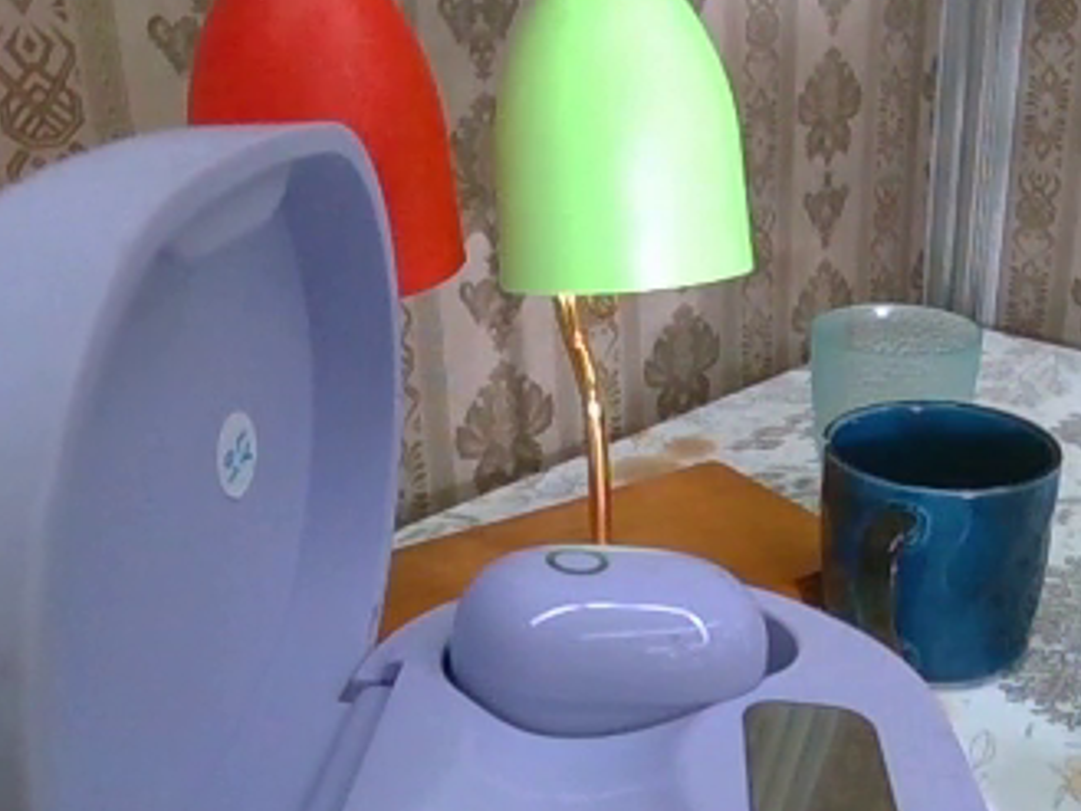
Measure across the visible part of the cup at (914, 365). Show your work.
Actual size ≈ 7.5 cm
Endpoints: (809, 374), (979, 361)
Size in pixels = sqrt((979 - 809)^2 + (374 - 361)^2) = 170 px
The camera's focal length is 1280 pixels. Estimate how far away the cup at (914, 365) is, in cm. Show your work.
Distance = focal length * actual size / size in pixels = 1280 * 7.5 / 170 = 56.5 cm
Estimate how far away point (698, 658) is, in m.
0.093
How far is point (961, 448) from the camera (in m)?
0.523
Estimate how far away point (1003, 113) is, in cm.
89.4
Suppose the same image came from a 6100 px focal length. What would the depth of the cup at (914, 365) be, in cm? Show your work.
Distance = focal length * actual size / size in pixels = 6100 * 7.5 / 170 = 269.1 cm
